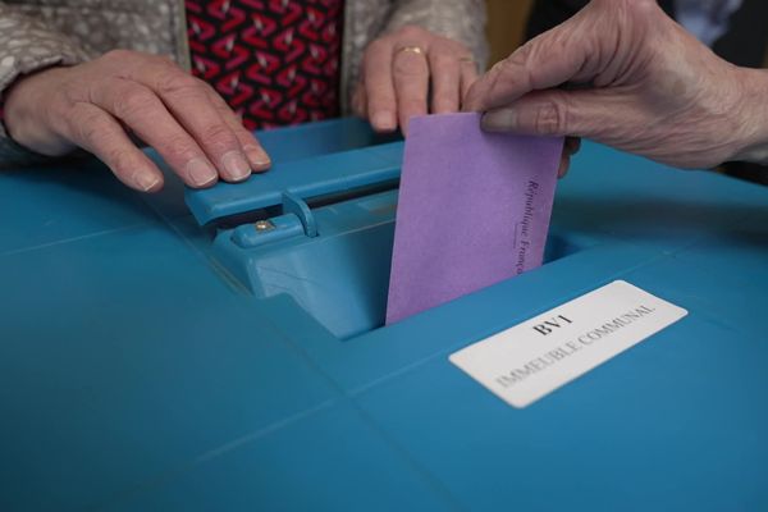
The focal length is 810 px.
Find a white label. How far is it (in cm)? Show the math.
Location: (565, 342)
Edge pixels: (470, 375), (682, 309)
Apparent span = √((682 - 470)² + (375 - 309)²) = 222 px
Actual span ≈ 10.7 cm
Depth = focal length × actual span / apparent span = 810 × 10.7 / 222 = 39.0 cm
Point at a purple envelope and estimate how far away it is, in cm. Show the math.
Location: (466, 210)
Edge pixels: (389, 323), (512, 136)
Apparent span = √((512 - 389)² + (323 - 136)²) = 224 px
Actual span ≈ 12.4 cm
Depth = focal length × actual span / apparent span = 810 × 12.4 / 224 = 44.8 cm
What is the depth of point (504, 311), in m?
0.411
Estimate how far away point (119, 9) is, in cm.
65.1
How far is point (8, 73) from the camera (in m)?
0.543
